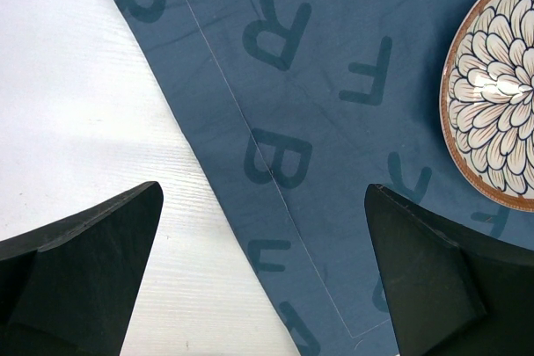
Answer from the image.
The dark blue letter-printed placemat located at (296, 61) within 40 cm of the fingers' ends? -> Yes
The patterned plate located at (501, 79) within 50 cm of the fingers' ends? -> Yes
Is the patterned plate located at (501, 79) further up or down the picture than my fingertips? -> Up
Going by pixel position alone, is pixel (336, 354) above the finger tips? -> No
